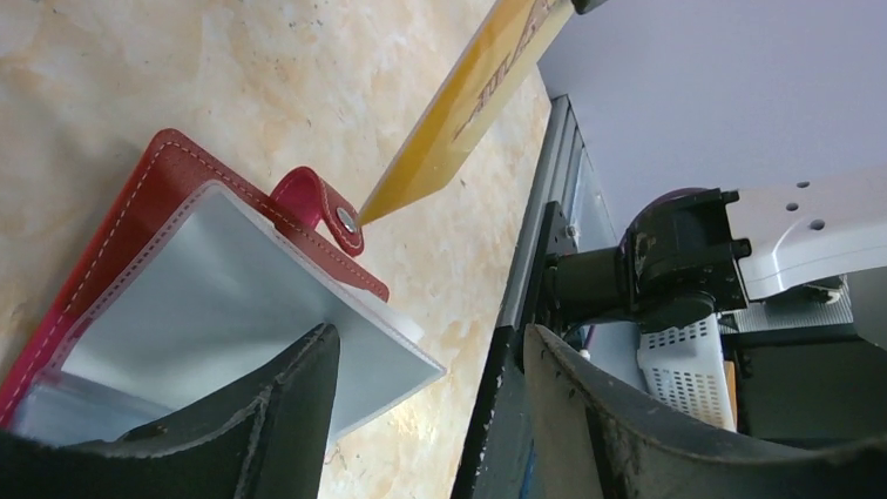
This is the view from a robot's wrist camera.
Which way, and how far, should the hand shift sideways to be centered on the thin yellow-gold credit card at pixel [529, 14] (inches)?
Roughly 0.7 in right.
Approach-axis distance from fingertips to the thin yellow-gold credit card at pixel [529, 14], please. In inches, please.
0.5 in or so.
